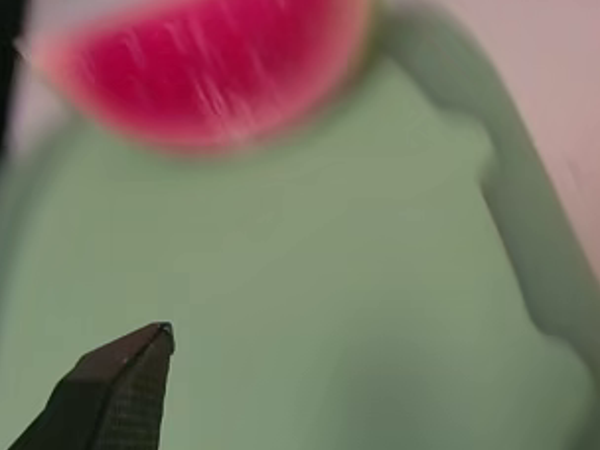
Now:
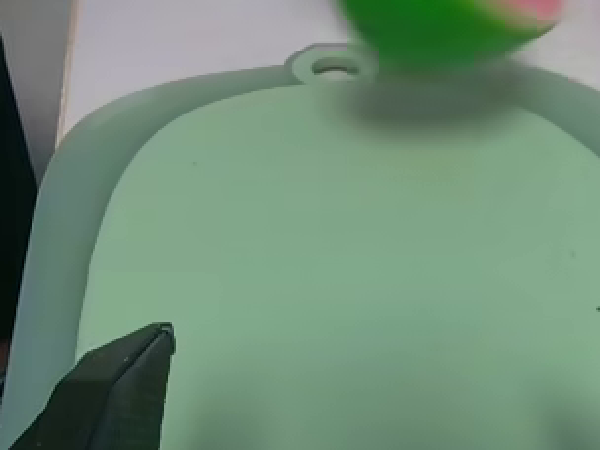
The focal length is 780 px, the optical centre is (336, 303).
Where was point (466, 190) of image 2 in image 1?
[290, 154]
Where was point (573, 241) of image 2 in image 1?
[371, 192]
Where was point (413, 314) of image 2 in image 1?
[224, 291]
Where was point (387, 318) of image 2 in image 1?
[203, 299]
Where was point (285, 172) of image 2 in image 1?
[142, 168]
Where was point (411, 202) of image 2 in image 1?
[241, 177]
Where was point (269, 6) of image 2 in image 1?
out of view
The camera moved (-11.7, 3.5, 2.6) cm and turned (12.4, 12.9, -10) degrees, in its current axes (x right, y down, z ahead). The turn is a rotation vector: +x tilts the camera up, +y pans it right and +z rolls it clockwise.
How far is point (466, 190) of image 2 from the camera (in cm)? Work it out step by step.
Match in image 1: (290, 154)
Lens distortion: small
With the camera's turn undone = (290, 154) rotated by (-12.4, -12.9, 10) degrees = (124, 301)
Disparity in x = 124 - 466 = -342 px
Pixels from centre = 124 - 336 = -212 px
Depth = (focal length · move right - pixels from centre · move ahead) / disparity = (780 · (-11.7) - (-212) · 2.6) / (-342) = (-9126 - (-551.2)) / (-342) = -8574.8 / (-342) = 25.1 cm
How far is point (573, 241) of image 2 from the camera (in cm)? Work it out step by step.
Match in image 1: (371, 192)
Lens distortion: small
With the camera's turn undone = (371, 192) rotated by (-12.4, -12.9, 10) degrees = (199, 353)
Disparity in x = 199 - 573 = -374 px
Pixels from centre = 199 - 336 = -137 px
Depth = (focal length · move right - pixels from centre · move ahead) / disparity = (780 · (-11.7) - (-137) · 2.6) / (-374) = (-9126 - (-356.2)) / (-374) = -8769.8 / (-374) = 23.4 cm
